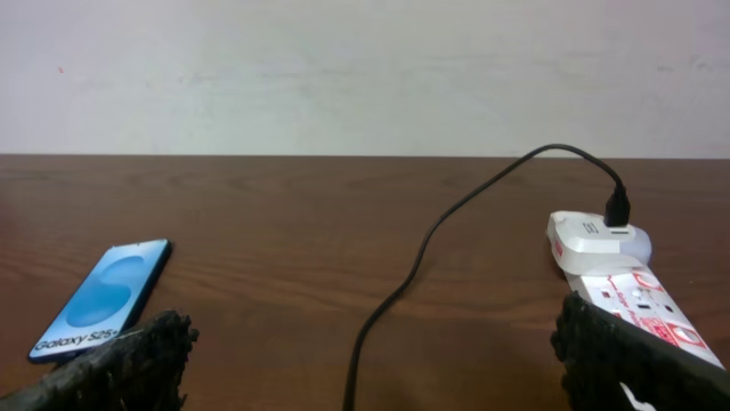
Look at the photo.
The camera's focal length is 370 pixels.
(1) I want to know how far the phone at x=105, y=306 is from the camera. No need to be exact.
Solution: 34 centimeters
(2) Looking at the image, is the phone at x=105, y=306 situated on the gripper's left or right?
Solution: Left
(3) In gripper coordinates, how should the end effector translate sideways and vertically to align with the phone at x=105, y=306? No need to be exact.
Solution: Left by 24 centimeters; down by 16 centimeters
